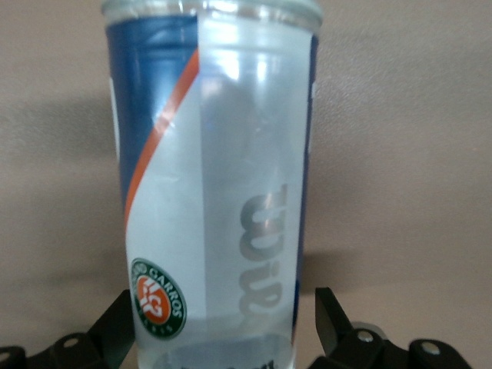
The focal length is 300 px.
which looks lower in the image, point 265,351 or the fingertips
Point 265,351.
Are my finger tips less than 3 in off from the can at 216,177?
No.
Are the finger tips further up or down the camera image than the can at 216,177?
Down.
